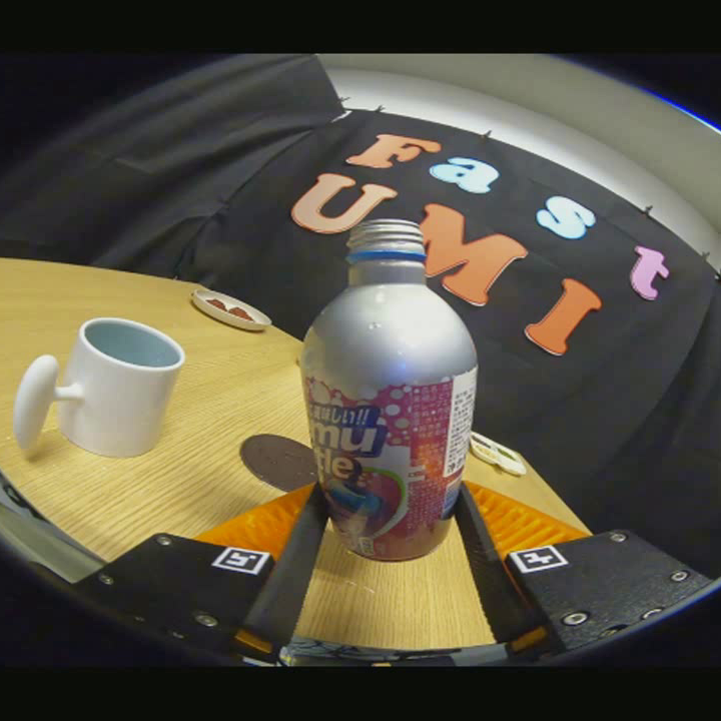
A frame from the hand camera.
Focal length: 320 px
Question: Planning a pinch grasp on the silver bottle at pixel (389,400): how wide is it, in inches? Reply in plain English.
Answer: The silver bottle at pixel (389,400) is approximately 2.4 inches in width.

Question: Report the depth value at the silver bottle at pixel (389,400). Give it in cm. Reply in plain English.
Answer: Measured from the camera, the silver bottle at pixel (389,400) is 9.9 centimetres away.

